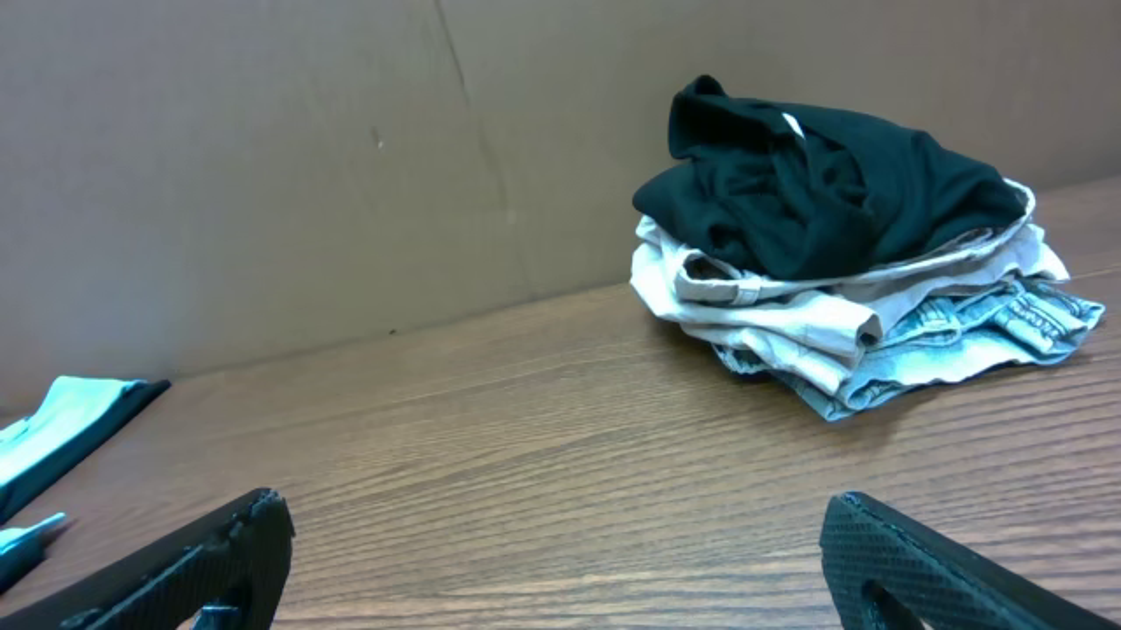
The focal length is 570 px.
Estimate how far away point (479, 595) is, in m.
0.312
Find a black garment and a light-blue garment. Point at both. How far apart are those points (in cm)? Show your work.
Black garment: at (827, 203), depth ≈ 33.9 cm
Light-blue garment: at (1018, 324), depth ≈ 34.4 cm
Difference across the image ≈ 14.0 cm
Depth difference = 34.4 - 33.9 = 0.5 cm
Total distance = sqrt(difference across the image^2 + depth difference^2) = sqrt(14.0^2 + 0.5^2) = 14.0 cm
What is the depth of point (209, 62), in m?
0.526
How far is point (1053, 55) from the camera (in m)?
0.495
